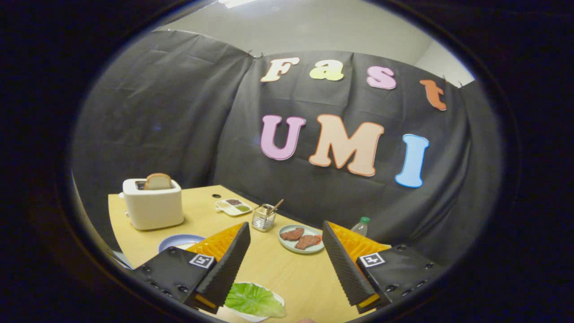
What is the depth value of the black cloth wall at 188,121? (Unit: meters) 0.756 meters
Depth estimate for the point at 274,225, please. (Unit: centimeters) 62.0 centimeters
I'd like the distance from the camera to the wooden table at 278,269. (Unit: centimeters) 34.1 centimeters
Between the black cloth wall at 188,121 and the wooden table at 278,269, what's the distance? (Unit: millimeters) 1042 millimeters
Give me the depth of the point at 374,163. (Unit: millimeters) 632 millimeters
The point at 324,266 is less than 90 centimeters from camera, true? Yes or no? Yes
